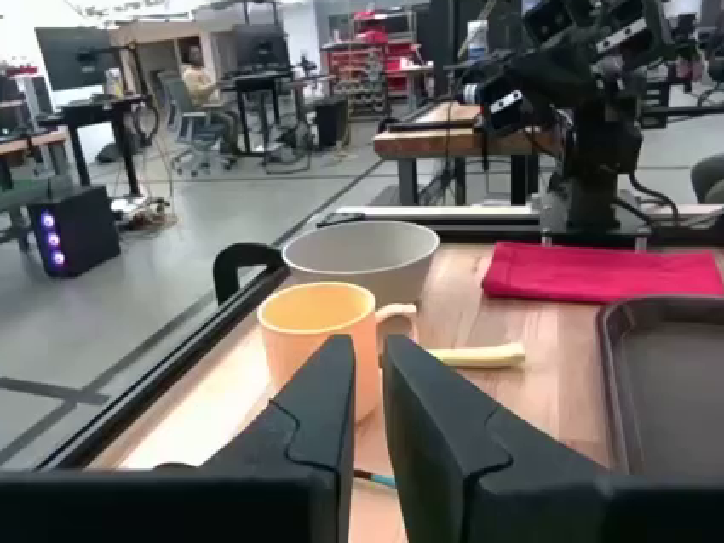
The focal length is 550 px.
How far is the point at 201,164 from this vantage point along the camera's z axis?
5.601m

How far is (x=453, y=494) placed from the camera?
68 mm

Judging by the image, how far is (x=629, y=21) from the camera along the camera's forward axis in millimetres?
503

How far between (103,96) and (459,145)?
326.0 centimetres

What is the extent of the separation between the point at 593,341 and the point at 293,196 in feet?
13.541

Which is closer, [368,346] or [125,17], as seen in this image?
[368,346]

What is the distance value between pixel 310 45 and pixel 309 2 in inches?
15.08

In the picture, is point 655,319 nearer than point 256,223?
Yes

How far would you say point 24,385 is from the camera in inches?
83.09

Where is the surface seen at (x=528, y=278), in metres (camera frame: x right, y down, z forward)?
(0.179, 0.007, 0.609)

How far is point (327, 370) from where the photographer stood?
88 mm

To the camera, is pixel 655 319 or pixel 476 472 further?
pixel 655 319

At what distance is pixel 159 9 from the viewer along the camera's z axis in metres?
4.993

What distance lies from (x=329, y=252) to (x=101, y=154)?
5057 mm

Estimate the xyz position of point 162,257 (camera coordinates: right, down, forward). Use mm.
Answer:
(-1298, -88, 3503)

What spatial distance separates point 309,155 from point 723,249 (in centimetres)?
504.9

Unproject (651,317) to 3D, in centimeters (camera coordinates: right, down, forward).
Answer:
(25.5, 4.1, 50.6)

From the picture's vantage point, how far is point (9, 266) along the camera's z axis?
3.585 m

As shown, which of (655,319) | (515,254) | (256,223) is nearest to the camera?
(655,319)

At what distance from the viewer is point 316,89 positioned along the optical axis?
17.645 feet

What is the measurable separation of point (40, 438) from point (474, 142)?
67.31 inches

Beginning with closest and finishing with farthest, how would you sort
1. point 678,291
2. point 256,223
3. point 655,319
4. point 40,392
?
1. point 655,319
2. point 678,291
3. point 40,392
4. point 256,223

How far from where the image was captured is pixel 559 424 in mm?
392
